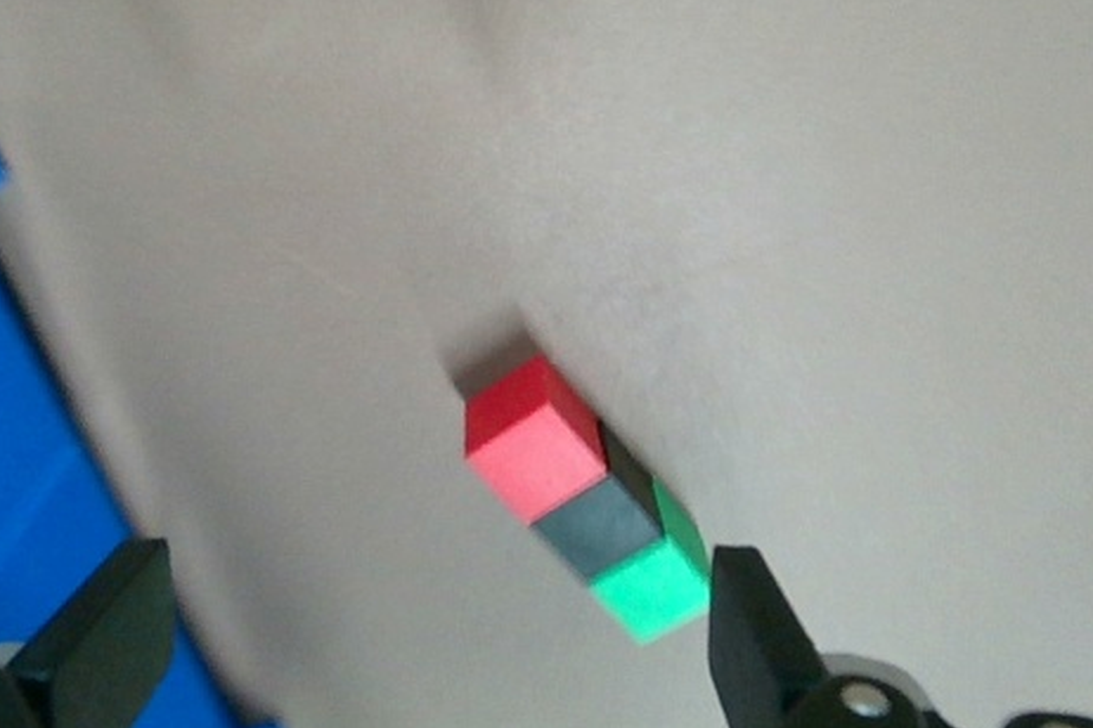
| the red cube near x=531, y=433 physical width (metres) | 0.041 |
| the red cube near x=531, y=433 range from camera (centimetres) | 28.7 |
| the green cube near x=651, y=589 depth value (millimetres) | 309 |
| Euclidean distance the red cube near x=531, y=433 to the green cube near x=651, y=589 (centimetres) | 7.4 |
